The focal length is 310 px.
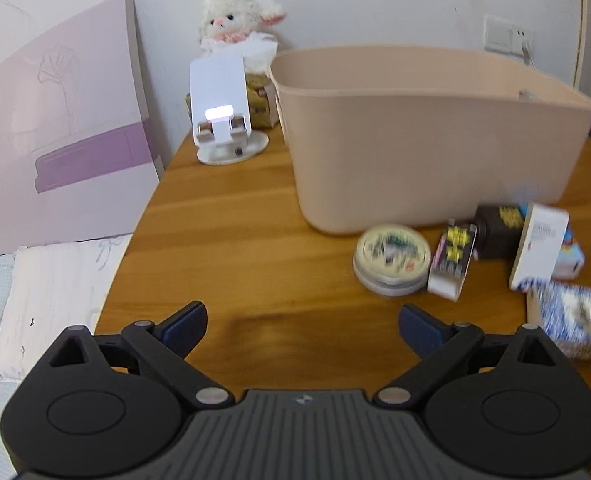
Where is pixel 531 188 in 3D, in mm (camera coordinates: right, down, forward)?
(204, -44, 209)

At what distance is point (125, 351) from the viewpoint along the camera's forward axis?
85 mm

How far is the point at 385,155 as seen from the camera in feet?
0.601

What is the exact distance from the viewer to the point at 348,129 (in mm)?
170

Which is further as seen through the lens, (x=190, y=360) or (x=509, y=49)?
(x=509, y=49)

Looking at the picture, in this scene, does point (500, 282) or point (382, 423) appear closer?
point (382, 423)

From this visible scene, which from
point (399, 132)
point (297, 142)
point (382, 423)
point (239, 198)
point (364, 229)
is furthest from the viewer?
point (239, 198)

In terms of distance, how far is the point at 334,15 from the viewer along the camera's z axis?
51.9 centimetres

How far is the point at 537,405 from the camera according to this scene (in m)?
0.044

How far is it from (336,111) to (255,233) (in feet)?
0.443

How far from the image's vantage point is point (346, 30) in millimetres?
541

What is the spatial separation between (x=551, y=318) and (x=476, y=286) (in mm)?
64

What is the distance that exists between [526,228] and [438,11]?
62.1 cm

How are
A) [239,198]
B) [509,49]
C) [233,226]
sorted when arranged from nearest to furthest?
[233,226] → [239,198] → [509,49]

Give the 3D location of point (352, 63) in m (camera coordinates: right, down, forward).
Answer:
(0.065, -0.204, 0.315)

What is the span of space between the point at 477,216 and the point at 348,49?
0.235 m

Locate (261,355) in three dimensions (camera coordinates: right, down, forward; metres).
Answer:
(-0.021, 0.071, 0.182)

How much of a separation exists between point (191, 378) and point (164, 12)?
2.302 ft

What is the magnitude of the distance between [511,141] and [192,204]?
0.973 feet

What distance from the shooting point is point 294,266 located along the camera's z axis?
233 millimetres

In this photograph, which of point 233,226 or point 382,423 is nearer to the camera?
point 382,423

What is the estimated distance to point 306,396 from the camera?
0.061 meters

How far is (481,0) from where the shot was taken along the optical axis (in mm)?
462
